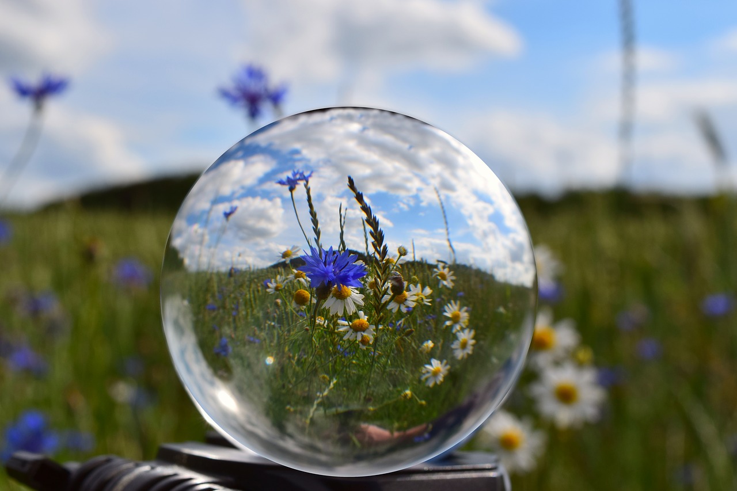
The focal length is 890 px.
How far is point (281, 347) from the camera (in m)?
0.19
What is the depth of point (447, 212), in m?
0.19
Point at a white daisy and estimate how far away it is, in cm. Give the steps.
Pixel: (568, 395)
Edges: (530, 387), (603, 402)
Apparent span = √((603 − 530)² + (402 − 387)²) = 75 px
Real span ≈ 3.8 cm
Distance from the camera = focal length × real span ÷ apparent span = 890 × 3.8 ÷ 75 = 45.1 cm
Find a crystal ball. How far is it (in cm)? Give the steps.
Pixel: (347, 290)
Edges: (164, 314), (533, 270)
Apparent span = √((533 − 164)² + (314 − 270)²) = 372 px
Real span ≈ 8.0 cm
Distance from the camera = focal length × real span ÷ apparent span = 890 × 8.0 ÷ 372 = 19.1 cm
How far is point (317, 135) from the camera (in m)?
0.20
